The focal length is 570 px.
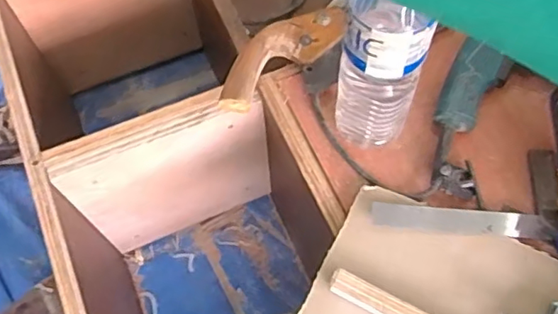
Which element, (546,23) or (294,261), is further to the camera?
(294,261)

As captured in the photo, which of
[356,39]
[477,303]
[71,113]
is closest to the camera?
[356,39]

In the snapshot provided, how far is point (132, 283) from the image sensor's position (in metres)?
0.90

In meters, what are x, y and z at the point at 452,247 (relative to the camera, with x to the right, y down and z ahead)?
(0.175, 0.091, 0.569)

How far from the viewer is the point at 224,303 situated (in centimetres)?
88.9

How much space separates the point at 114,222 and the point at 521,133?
54.5 cm

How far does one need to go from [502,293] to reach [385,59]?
26.2 cm

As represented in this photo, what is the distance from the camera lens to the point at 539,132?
622 millimetres

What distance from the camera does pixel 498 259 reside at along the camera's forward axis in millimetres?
562

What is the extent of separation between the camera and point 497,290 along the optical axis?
0.55m

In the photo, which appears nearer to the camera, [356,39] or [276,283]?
[356,39]

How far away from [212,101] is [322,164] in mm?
155

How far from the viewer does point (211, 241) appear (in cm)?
92.5

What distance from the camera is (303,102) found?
0.65 meters

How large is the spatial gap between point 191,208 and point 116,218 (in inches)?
4.67

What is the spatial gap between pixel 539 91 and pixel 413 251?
9.65 inches

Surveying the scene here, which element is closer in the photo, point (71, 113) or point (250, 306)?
point (250, 306)

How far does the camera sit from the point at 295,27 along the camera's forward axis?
661mm

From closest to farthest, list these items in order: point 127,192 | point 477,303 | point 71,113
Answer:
1. point 477,303
2. point 127,192
3. point 71,113

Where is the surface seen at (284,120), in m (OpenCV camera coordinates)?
(0.006, -0.041, 0.648)

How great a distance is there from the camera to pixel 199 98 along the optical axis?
0.69 metres

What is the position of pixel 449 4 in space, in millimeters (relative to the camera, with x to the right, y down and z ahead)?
(84, -75, 279)

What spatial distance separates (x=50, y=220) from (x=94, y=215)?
0.14 meters
